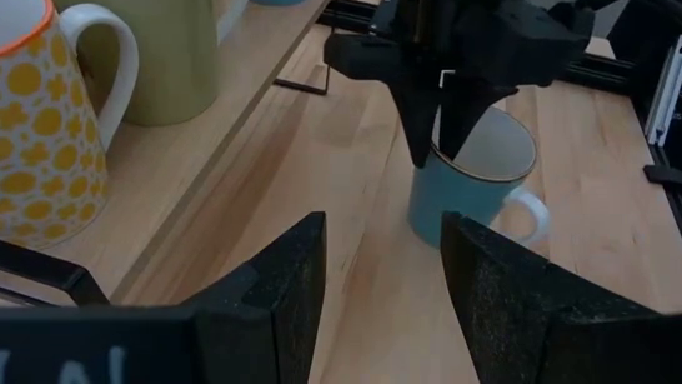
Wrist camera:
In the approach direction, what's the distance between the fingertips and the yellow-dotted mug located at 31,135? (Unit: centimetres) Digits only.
5.5
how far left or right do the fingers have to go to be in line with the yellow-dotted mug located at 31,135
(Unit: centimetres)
left 13.7
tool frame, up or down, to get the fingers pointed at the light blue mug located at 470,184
down
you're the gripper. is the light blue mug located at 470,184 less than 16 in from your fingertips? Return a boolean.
True
